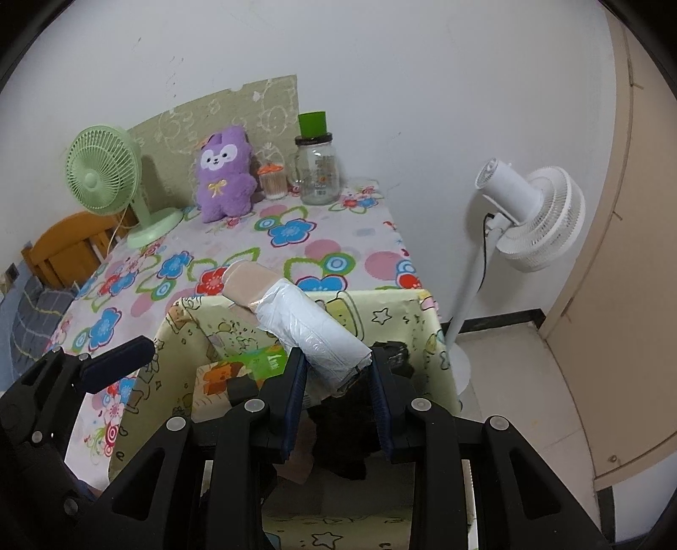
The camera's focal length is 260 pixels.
(1) Give me the range from the camera to point (431, 148). Measure in millimeters. Roughly is fine. Return JSON.
Solution: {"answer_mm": 552}
(2) How far is point (515, 246) from where the picture was taken, in millimeters? Roughly is fine. Return JSON.
Solution: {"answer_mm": 494}
(3) depth of point (408, 219) relative to point (138, 262), how much more
Measure in millimeters. Roughly is fine. Return JSON.
Solution: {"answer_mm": 252}
(4) i need the depth for point (166, 410)
Measure in millimeters. Roughly is fine. Return JSON.
Solution: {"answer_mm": 144}
(5) camera to point (455, 235) distance pls
Measure in millimeters. Roughly is fine. Return JSON.
Solution: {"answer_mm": 727}
(6) Find the distance between point (202, 155) and the camera. Measure in millimeters. Roughly is fine. Return JSON.
Solution: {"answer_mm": 476}
(7) Report the point-to-point distance between point (515, 246) and point (166, 410). Measure in millimeters. Roughly is fine. Return JSON.
Solution: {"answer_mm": 667}
(8) dist point (455, 235) to point (138, 262), in millimeters? Roughly is fine. Return JSON.
Solution: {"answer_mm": 844}
